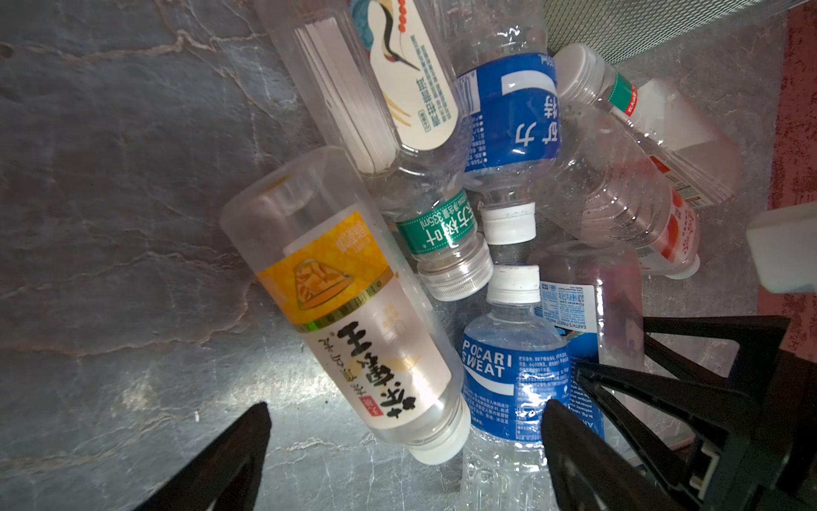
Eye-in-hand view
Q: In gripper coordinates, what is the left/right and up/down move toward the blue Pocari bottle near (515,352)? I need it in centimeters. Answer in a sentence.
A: It's 6.1 centimeters to the right and 2.7 centimeters down in the gripper's frame.
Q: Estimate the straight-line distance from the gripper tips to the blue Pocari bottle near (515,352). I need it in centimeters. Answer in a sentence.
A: The gap between the jaw tips and the blue Pocari bottle near (515,352) is about 8.6 centimeters.
